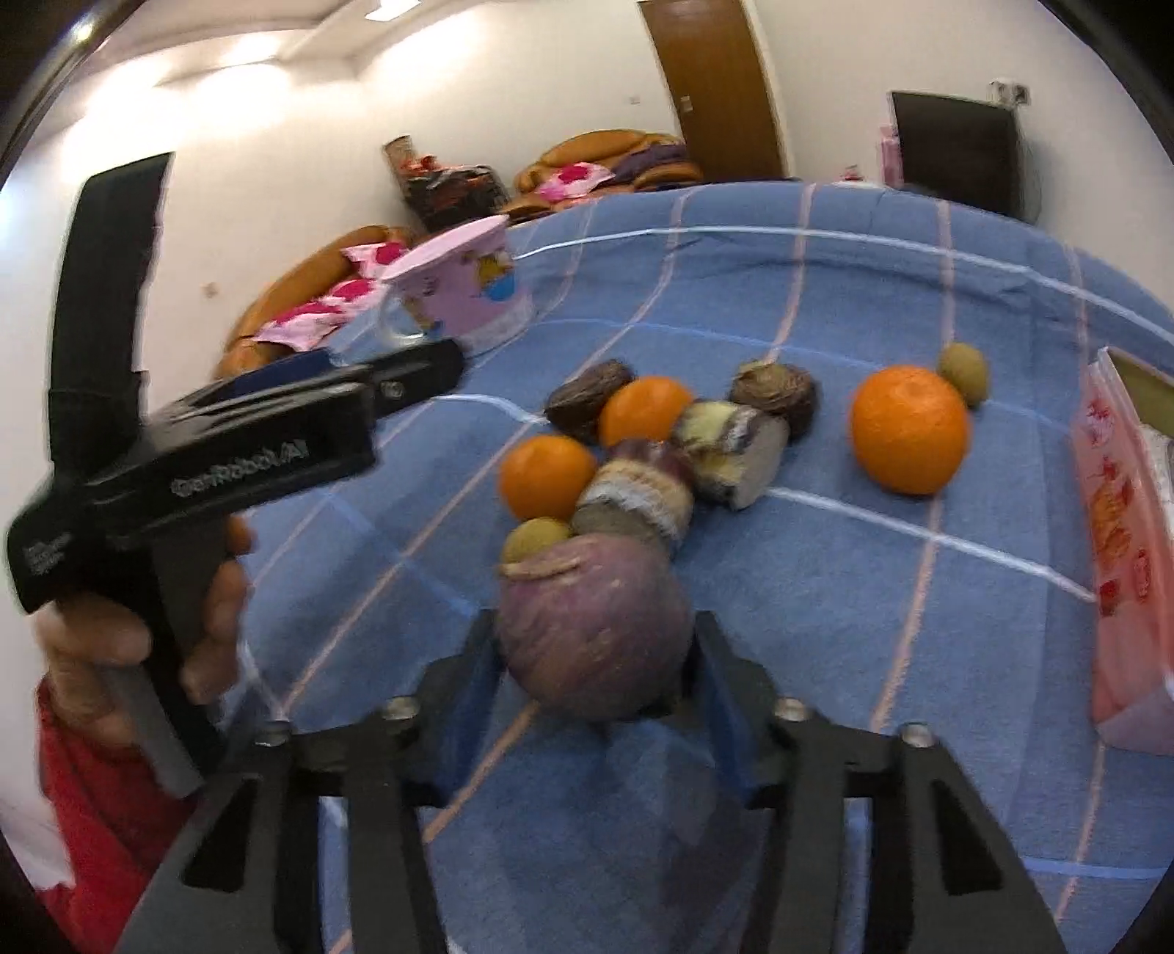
width of the purple fruit located at (x=596, y=614)?
(A) 1.7 inches
(B) 1.0 inches
A
Which is nearer to the camera, would you say: the blue checked cloth or the purple fruit located at (x=596, y=614)?
(A) the blue checked cloth
(B) the purple fruit
B
camera to the small yellow-green fruit located at (x=963, y=365) distance pls
(A) 9.2 inches
(B) 5.4 inches
B
